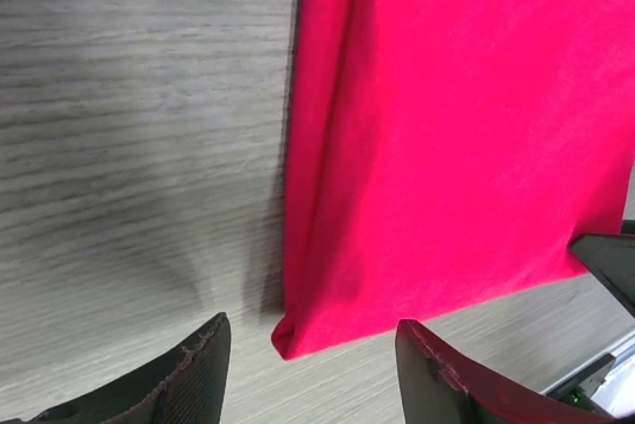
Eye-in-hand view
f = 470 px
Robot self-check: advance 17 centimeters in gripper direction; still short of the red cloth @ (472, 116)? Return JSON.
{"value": false}

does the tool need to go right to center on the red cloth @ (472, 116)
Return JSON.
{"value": true}

